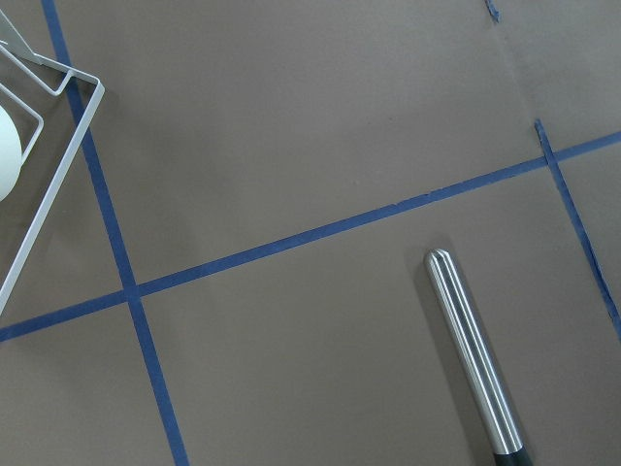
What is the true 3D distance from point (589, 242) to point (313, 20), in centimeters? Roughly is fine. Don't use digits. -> thirty-four centimetres
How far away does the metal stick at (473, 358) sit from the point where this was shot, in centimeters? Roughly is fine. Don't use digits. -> thirty-eight centimetres
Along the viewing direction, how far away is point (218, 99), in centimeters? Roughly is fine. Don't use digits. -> forty centimetres
